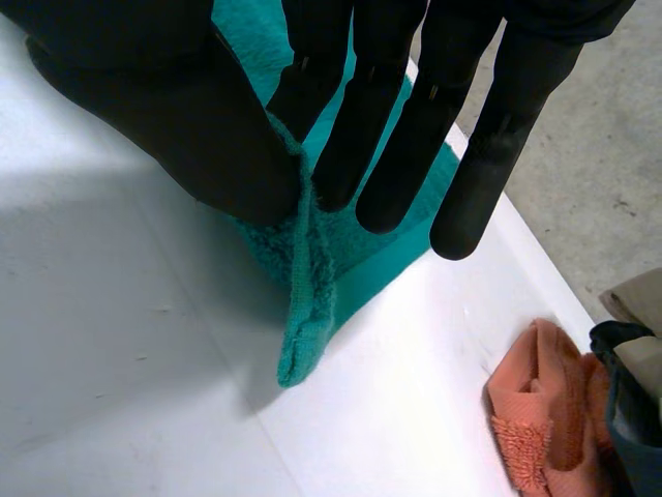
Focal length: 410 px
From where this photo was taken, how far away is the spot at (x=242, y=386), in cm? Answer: 12.2
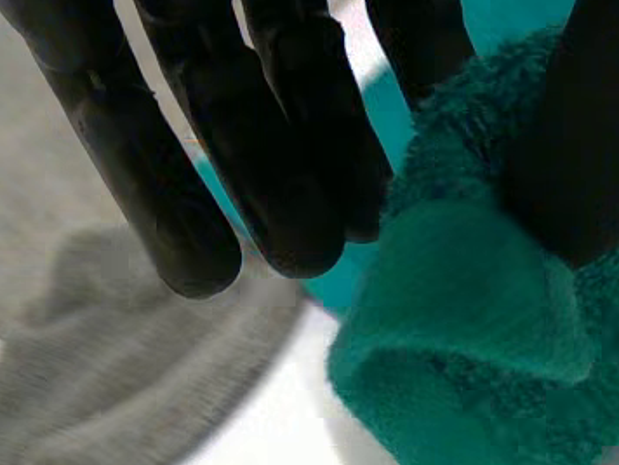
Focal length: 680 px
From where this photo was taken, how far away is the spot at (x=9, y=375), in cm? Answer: 35.3
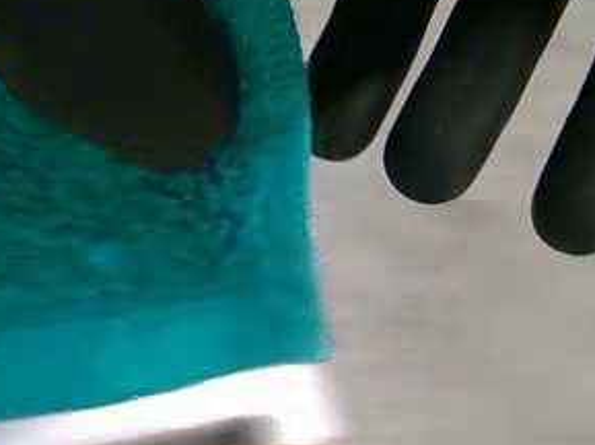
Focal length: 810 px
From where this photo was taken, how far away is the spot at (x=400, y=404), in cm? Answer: 64.2
